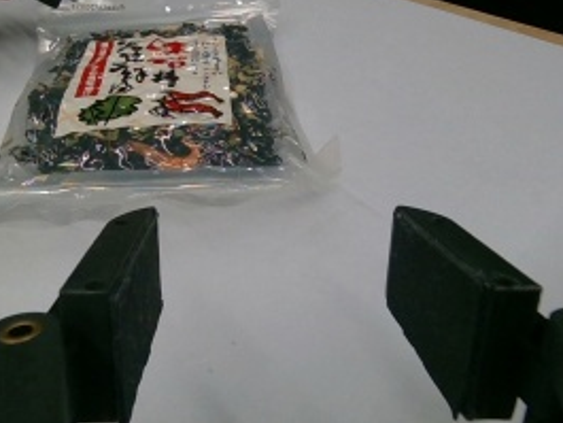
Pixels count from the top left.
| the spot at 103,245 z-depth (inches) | 3.2 |
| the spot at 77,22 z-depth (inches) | 14.1 |
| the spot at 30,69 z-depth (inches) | 12.8 |
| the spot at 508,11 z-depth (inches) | 68.6 |
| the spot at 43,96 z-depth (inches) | 10.5 |
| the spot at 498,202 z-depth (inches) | 9.3 |
